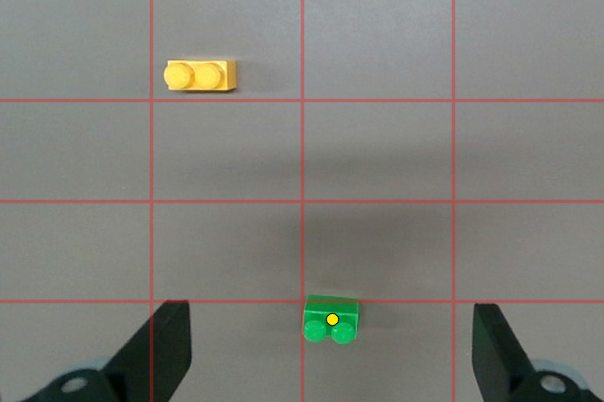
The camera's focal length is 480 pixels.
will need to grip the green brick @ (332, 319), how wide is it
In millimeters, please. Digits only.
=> 65
